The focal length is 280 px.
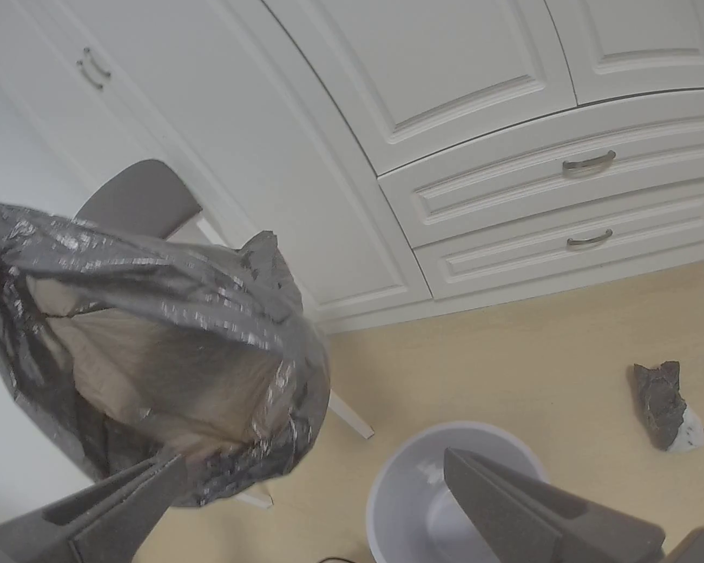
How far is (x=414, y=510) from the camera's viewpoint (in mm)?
389

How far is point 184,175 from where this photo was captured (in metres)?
0.613

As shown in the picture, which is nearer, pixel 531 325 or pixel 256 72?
pixel 256 72

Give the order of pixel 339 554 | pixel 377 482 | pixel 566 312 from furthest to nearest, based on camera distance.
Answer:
pixel 566 312 > pixel 339 554 > pixel 377 482

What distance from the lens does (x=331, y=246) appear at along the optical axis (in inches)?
27.66

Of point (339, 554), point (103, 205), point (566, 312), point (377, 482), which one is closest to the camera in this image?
point (377, 482)

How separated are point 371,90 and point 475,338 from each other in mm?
605

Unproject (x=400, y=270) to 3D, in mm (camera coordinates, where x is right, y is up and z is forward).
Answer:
(124, 28, 718)

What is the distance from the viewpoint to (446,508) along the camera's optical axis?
423 millimetres

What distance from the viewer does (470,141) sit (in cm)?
47.4

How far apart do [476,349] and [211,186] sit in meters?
0.774

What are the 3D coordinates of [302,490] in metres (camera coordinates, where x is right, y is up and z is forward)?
(-0.111, -0.522, 0.578)

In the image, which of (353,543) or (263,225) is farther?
(263,225)

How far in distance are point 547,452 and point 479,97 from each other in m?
0.643

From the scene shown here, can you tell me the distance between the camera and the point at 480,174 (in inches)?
20.04

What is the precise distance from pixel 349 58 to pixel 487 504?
567 millimetres

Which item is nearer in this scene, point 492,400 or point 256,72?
point 256,72

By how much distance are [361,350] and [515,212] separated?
569 mm

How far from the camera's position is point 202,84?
1.503ft

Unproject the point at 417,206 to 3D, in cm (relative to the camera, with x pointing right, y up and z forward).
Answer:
(13.7, 15.5, 58.3)

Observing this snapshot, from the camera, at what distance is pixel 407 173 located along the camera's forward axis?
538 millimetres

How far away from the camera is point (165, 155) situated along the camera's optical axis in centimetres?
57.5

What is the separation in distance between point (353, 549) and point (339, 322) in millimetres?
644
